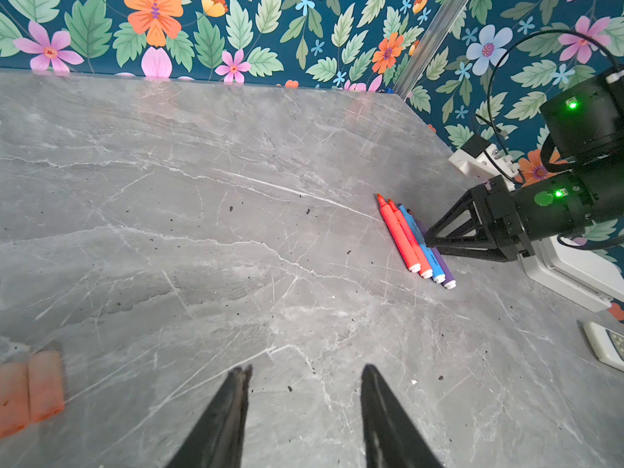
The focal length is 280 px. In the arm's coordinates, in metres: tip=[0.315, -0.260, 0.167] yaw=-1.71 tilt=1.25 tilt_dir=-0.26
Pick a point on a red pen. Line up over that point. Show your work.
Red pen: pixel (410, 258)
Going straight down, the gripper lands at: (227, 452)
Gap right in the image ≈ 0.196 m
Gap up in the image ≈ 0.188 m
Image right, in the arm's axes = (cos(yaw), sin(yaw)) = (cos(-1.71), sin(-1.71)) = (-0.139, -0.990)
Image up, in the arm's axes = (-sin(yaw), cos(yaw)) = (0.990, -0.139)
Move = gap right · image right + gap up · image up = 0.196 · (-0.139, -0.990) + 0.188 · (0.990, -0.139) = (0.159, -0.220) m
Goal = tip + move = (0.315, -0.260) + (0.159, -0.220) = (0.474, -0.480) m
Distance to move = √(0.159² + (-0.220)²) = 0.271 m
Already lined up (within 0.02 m)? 0.271 ≥ 0.02, so no
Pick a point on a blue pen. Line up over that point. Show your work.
Blue pen: pixel (438, 278)
Going straight down, the gripper lands at: (227, 452)
Gap right in the image ≈ 0.235 m
Gap up in the image ≈ 0.170 m
Image right, in the arm's axes = (cos(yaw), sin(yaw)) = (cos(-1.71), sin(-1.71)) = (-0.139, -0.990)
Image up, in the arm's axes = (-sin(yaw), cos(yaw)) = (0.990, -0.139)
Move = gap right · image right + gap up · image up = 0.235 · (-0.139, -0.990) + 0.170 · (0.990, -0.139) = (0.136, -0.256) m
Goal = tip + move = (0.315, -0.260) + (0.136, -0.256) = (0.451, -0.516) m
Distance to move = √(0.136² + (-0.256)²) = 0.290 m
Already lined up (within 0.02 m)? 0.290 ≥ 0.02, so no
